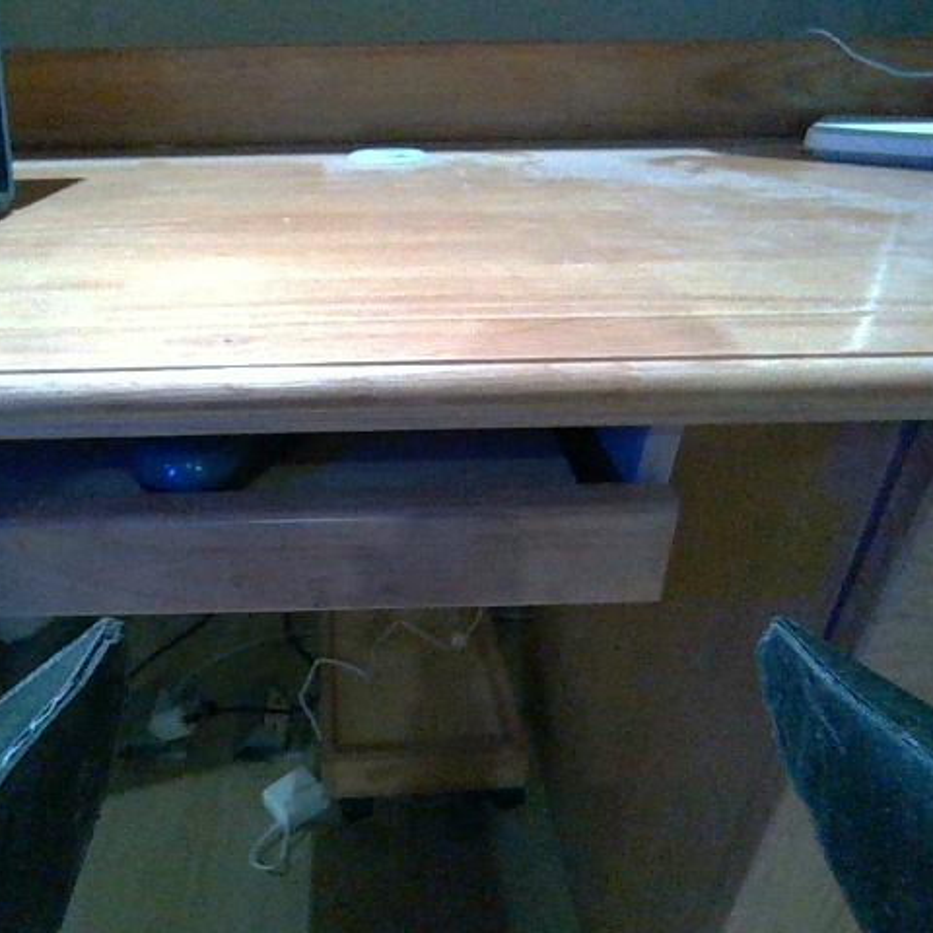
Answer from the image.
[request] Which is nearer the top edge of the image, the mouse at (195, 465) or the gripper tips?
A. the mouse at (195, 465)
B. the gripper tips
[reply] A. the mouse at (195, 465)
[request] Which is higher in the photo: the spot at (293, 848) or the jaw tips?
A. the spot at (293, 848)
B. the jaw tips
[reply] B. the jaw tips
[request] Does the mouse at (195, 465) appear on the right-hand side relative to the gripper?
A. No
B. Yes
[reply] A. No
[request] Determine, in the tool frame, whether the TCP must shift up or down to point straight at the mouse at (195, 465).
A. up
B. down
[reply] B. down
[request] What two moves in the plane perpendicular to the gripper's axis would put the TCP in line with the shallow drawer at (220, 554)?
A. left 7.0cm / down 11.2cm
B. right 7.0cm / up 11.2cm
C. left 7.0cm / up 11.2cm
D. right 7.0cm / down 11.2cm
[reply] A. left 7.0cm / down 11.2cm
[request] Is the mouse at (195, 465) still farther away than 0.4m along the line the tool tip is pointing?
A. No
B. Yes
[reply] A. No
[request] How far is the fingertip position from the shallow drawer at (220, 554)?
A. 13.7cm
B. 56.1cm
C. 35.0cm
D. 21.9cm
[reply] D. 21.9cm
